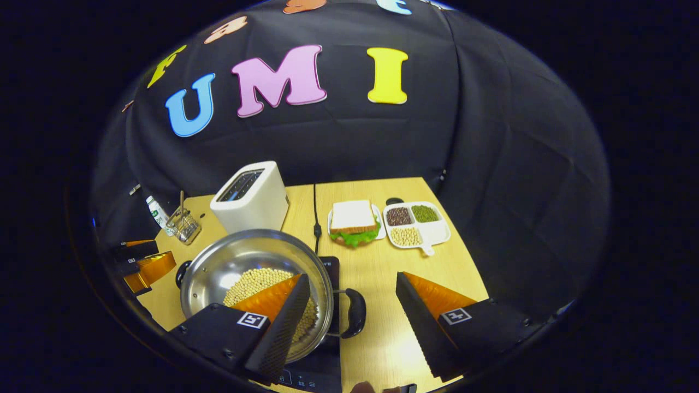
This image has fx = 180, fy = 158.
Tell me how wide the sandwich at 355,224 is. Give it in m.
Approximately 0.108 m.
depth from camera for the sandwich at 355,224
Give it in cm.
Approximately 37.7 cm.
